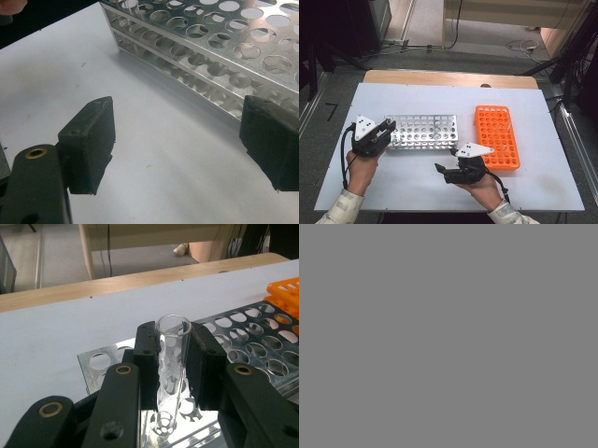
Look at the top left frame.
Input: Can you tell how far the rack located at (247, 42) is from the camera?
Output: Depth: 15.0 cm.
Input: Can you tell how far the spot at pixel (75, 144) is from the camera?
Output: Depth: 7.2 cm.
Input: Can you tell how far the spot at pixel (246, 156) is from the camera?
Output: Depth: 17.4 cm.
Input: Can you tell how far the spot at pixel (177, 134) is from the camera?
Output: Depth: 19.9 cm.
